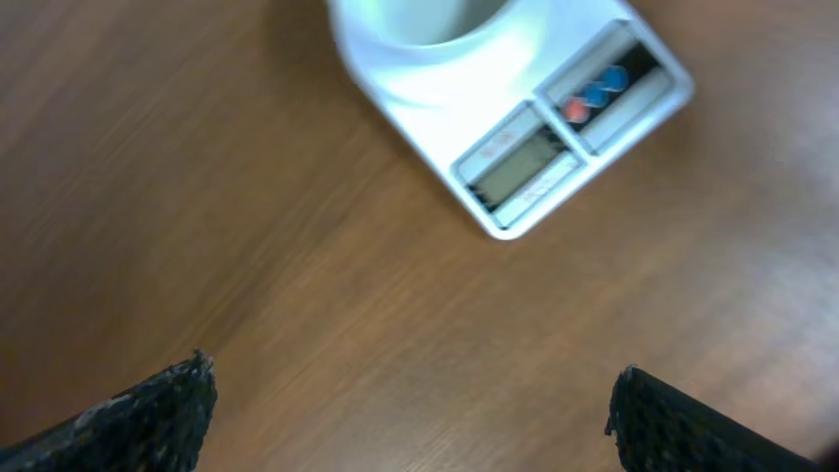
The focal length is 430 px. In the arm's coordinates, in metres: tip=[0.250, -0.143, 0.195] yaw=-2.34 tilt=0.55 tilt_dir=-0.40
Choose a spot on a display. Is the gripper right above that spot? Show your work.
Display: at (496, 185)
Spot straight below the gripper: (482, 301)
Error right in the picture ≈ 0.010 m
Error up in the picture ≈ 0.076 m
Picture right, in the arm's axes = (cos(yaw), sin(yaw)) = (cos(-2.34), sin(-2.34)) = (-0.696, -0.718)
Picture up, in the arm's axes = (-sin(yaw), cos(yaw)) = (0.718, -0.696)
Move = error right · picture right + error up · picture up = 0.010 · (-0.696, -0.718) + 0.076 · (0.718, -0.696) = (0.048, -0.060) m
Goal = tip + move = (0.250, -0.143) + (0.048, -0.060) = (0.298, -0.203) m
Length of the move = √(0.048² + (-0.060)²) = 0.077 m
Lined up (within 0.02 m)? 0.077 ≥ 0.02, so no
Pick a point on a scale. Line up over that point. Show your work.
Scale: at (519, 102)
Spot straight below the gripper: (482, 301)
Error right in the picture ≈ 0.025 m
Error up in the picture ≈ 0.128 m
Picture right, in the arm's axes = (cos(yaw), sin(yaw)) = (cos(-2.34), sin(-2.34)) = (-0.696, -0.718)
Picture up, in the arm's axes = (-sin(yaw), cos(yaw)) = (0.718, -0.696)
Move = error right · picture right + error up · picture up = 0.025 · (-0.696, -0.718) + 0.128 · (0.718, -0.696) = (0.075, -0.107) m
Goal = tip + move = (0.250, -0.143) + (0.075, -0.107) = (0.325, -0.250) m
Length of the move = √(0.075² + (-0.107)²) = 0.131 m
Lined up already (within 0.02 m)? 0.131 ≥ 0.02, so no
